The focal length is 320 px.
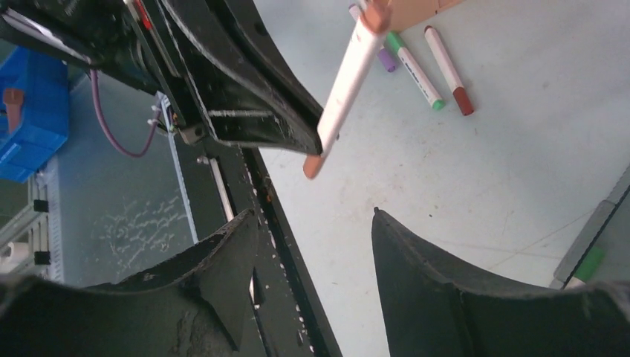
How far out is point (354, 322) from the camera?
34.9 cm

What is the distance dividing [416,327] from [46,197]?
0.899 metres

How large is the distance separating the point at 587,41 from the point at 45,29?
1.475 feet

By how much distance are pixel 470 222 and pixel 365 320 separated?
0.498ft

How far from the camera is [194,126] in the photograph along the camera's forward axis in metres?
0.216

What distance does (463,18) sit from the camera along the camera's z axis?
1.214 feet

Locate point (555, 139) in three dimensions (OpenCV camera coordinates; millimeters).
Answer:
(227, -37, 302)

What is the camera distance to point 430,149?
354mm

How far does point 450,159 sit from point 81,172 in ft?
2.367

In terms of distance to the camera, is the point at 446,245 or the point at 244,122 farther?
the point at 446,245

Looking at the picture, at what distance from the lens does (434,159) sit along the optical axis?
34.9 cm

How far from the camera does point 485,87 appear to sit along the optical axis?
34.2 centimetres

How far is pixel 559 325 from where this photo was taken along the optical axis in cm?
4.0

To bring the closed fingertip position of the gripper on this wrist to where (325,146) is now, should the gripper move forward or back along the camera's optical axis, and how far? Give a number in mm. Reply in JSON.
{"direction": "forward", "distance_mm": 36}

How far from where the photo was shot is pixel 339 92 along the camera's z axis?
0.503 ft

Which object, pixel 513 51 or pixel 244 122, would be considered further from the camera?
pixel 513 51

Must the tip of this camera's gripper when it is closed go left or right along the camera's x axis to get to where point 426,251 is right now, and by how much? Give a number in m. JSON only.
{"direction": "right", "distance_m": 0.034}

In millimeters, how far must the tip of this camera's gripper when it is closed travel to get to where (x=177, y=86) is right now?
130

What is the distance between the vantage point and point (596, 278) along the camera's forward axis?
0.871 ft

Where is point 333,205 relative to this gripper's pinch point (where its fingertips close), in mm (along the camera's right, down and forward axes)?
(21, 16, 243)

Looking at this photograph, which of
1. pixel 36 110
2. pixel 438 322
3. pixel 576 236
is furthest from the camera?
pixel 36 110

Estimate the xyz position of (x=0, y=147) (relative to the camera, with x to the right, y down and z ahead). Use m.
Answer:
(-0.670, -0.065, 0.670)

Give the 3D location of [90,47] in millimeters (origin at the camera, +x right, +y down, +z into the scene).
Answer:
(-160, -92, 222)

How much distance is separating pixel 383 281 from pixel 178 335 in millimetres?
80

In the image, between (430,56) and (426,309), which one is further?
(430,56)

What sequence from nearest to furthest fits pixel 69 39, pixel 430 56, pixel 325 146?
pixel 325 146, pixel 69 39, pixel 430 56

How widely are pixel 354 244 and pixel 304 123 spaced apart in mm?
221
